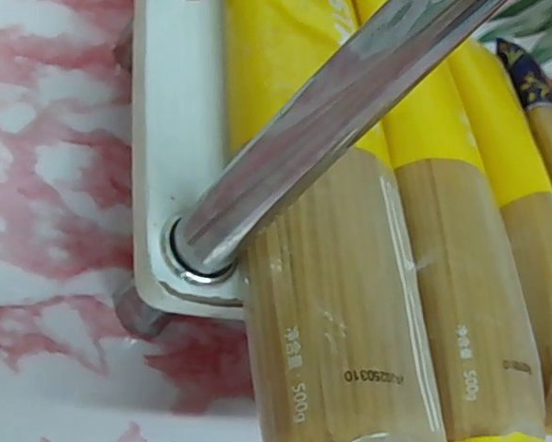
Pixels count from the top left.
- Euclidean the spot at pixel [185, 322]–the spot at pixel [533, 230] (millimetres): 182
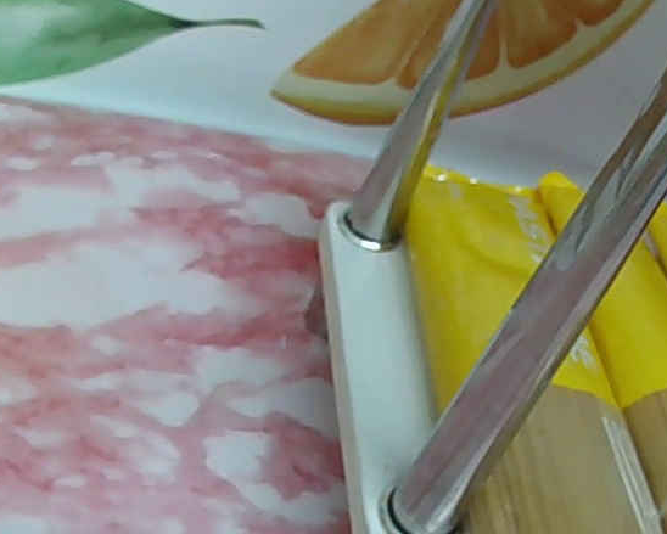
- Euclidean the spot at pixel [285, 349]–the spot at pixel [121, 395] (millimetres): 91
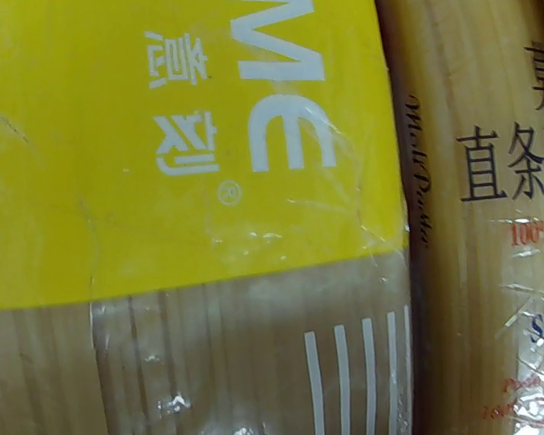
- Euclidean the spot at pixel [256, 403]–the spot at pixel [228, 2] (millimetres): 63
